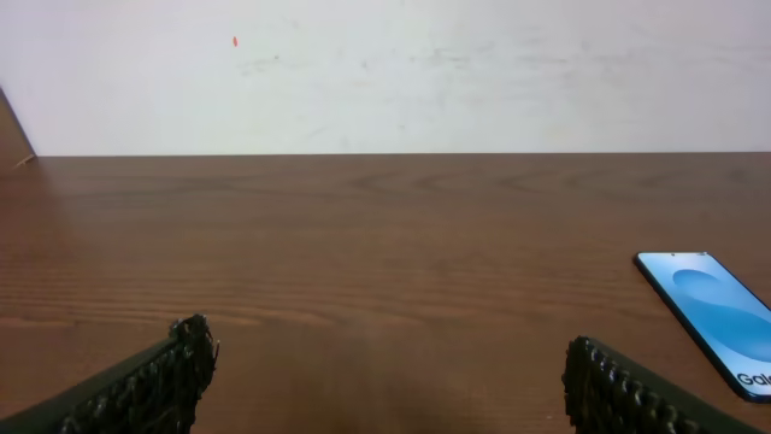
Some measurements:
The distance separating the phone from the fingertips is 35.5 centimeters.
